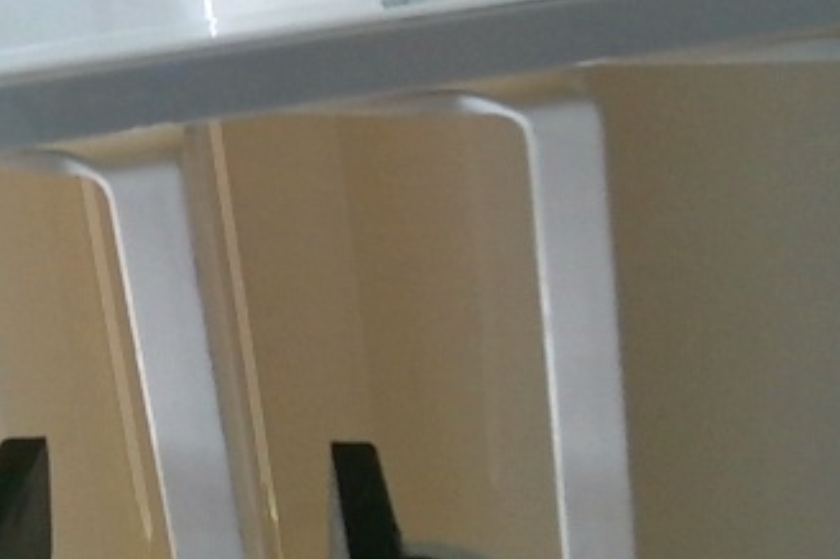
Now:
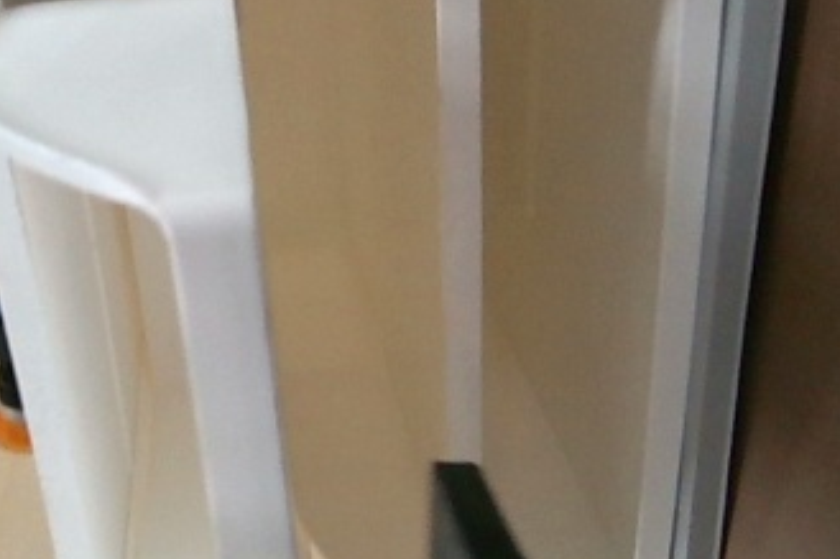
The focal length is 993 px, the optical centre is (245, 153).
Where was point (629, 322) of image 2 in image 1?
out of view
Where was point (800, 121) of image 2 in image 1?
out of view
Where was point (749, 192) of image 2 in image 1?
out of view
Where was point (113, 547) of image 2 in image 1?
out of view
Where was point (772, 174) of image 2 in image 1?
out of view
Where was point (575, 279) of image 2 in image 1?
out of view
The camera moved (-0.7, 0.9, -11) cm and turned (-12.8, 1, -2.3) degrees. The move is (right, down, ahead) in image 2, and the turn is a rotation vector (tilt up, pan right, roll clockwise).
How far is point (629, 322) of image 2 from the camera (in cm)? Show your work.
Same point in image 1: out of view, so can't triangulate
Estimated depth ~ 35.8 cm
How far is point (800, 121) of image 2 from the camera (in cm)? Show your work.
Same point in image 1: out of view, so can't triangulate
Estimated depth ~ 27.4 cm
